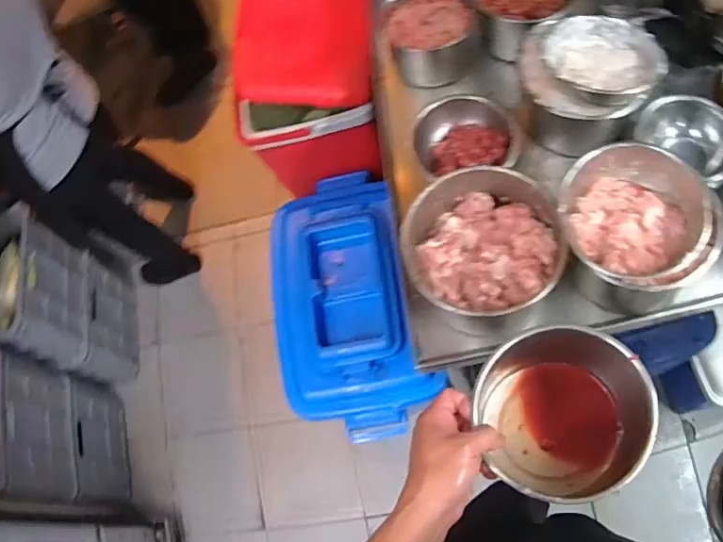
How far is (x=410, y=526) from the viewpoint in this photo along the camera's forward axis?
45.7 centimetres

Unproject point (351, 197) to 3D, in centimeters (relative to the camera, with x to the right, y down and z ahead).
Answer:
(-2.1, -14.8, 117.7)

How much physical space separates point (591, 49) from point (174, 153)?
167.8cm

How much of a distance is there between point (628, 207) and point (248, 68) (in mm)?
728

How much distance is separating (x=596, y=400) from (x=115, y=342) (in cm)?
159.3

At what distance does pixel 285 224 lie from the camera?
1.208 meters

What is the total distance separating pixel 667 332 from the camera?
94.2 cm

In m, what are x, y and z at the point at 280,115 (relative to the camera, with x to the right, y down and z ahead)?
(-0.177, -0.312, 1.164)

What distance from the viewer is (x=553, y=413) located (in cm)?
60.4

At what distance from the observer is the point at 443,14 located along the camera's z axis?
2.883ft

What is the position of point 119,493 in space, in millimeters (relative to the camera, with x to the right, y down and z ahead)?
(-853, 724, 1723)

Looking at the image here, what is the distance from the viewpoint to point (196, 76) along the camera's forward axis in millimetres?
2175

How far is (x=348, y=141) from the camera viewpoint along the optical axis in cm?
114.9

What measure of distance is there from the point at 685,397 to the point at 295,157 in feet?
4.054

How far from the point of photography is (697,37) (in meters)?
0.821

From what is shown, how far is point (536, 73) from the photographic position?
73.2cm
